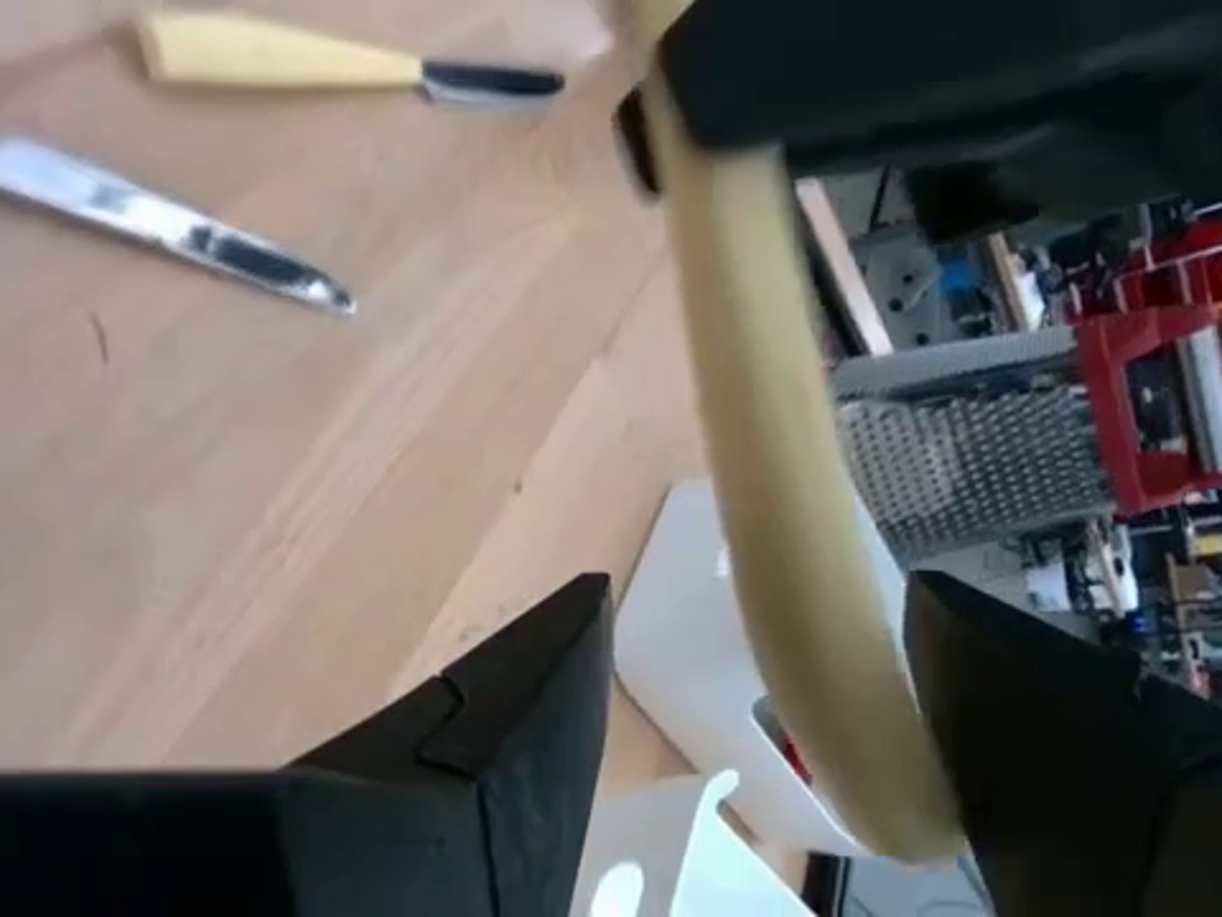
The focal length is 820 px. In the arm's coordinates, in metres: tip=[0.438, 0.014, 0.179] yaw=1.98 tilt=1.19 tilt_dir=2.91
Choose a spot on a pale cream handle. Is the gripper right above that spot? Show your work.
Pale cream handle: pixel (805, 576)
Going straight down, the gripper lands at: (104, 727)
Error right in the picture ≈ -0.017 m (as if seen from straight overhead; perspective puts the point's pixel right of the landing spot)
Error up in the picture ≈ -0.005 m (as if seen from straight overhead; perspective puts the point's pixel above the landing spot)
Picture right, in the arm's axes = (cos(yaw), sin(yaw)) = (cos(1.98), sin(1.98)) = (-0.398, 0.917)
Picture up, in the arm's axes = (-sin(yaw), cos(yaw)) = (-0.917, -0.398)
Move = error right * picture right + error up * picture up = -0.017 * (-0.398, 0.917) + (-0.005) * (-0.917, -0.398) = (0.011, -0.014) m
New position = tip + move = (0.438, 0.014) + (0.011, -0.014) = (0.449, 0.000) m
Distance to move = sqrt(0.011^2 + (-0.014)^2) = 0.018 m
Lined up (within 0.02 m)? 0.018 < 0.02, so yes
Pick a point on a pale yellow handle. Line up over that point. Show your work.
Pale yellow handle: pixel (210, 49)
Going straight down, the gripper lands at: (104, 727)
Error right in the picture ≈ -0.038 m (as if seen from straight overhead; perspective puts the point's pixel right of the landing spot)
Error up in the picture ≈ 0.197 m
Picture right, in the arm's axes = (cos(yaw), sin(yaw)) = (cos(1.98), sin(1.98)) = (-0.398, 0.917)
Picture up, in the arm's axes = (-sin(yaw), cos(yaw)) = (-0.917, -0.398)
Move = error right * picture right + error up * picture up = -0.038 * (-0.398, 0.917) + 0.197 * (-0.917, -0.398) = (-0.166, -0.113) m
New position = tip + move = (0.438, 0.014) + (-0.166, -0.113) = (0.272, -0.099) m
Distance to move = sqrt((-0.166)^2 + (-0.113)^2) = 0.201 m
Lined up to begin with (within 0.02 m)? 0.201 >= 0.02, so no
